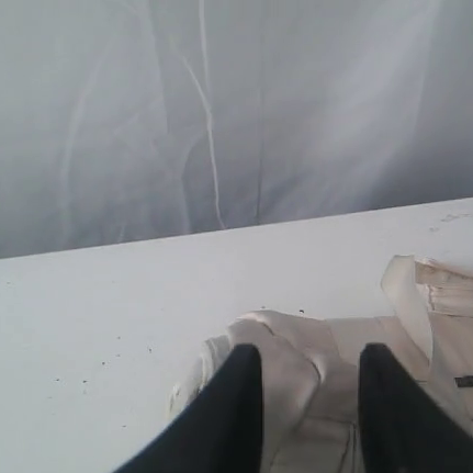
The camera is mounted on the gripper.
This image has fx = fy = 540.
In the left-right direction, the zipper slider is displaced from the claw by 12 cm to the right.
